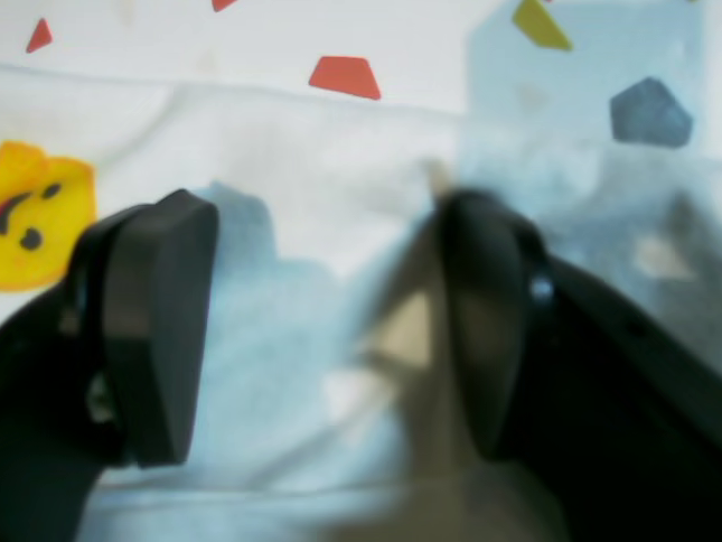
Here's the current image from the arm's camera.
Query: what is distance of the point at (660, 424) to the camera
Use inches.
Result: approx. 2.6 in
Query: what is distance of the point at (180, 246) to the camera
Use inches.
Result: approx. 3.5 in
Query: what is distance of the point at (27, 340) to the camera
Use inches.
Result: approx. 3.0 in
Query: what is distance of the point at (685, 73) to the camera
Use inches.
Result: approx. 4.9 in
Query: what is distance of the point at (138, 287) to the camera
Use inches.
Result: approx. 3.1 in
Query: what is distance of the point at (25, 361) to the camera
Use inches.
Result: approx. 2.8 in
